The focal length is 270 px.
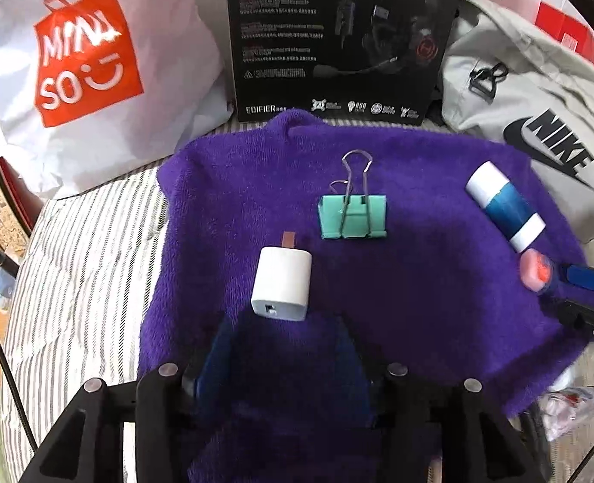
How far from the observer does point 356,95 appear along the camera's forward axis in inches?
9.15

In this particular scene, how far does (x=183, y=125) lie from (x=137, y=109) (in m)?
0.055

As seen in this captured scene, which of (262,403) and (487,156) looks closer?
(262,403)

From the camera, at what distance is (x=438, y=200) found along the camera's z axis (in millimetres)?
190

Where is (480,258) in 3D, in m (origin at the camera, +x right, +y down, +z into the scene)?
(0.138, 0.011, 0.163)

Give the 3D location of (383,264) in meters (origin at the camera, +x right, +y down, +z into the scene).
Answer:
(0.054, 0.014, 0.157)

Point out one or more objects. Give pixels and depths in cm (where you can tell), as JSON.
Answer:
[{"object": "purple towel", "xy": [415, 297], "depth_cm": 14.6}, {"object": "white charger", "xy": [281, 284], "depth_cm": 11.9}, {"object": "grey Nike bag", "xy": [545, 124]}, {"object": "green binder clip", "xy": [352, 215], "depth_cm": 16.0}, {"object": "white shopping bag", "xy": [84, 68]}, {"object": "black headset box", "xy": [342, 34], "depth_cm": 17.6}]

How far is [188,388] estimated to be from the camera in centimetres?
6.4

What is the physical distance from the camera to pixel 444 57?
212 millimetres

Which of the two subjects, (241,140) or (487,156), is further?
(487,156)

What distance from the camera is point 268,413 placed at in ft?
0.354

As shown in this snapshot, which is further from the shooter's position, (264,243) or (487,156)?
(487,156)

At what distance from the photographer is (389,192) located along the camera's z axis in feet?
0.624

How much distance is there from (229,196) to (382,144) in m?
0.122

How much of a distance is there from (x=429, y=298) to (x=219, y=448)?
0.142 metres

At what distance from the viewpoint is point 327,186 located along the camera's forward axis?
7.33 inches

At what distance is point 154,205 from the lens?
0.184 meters
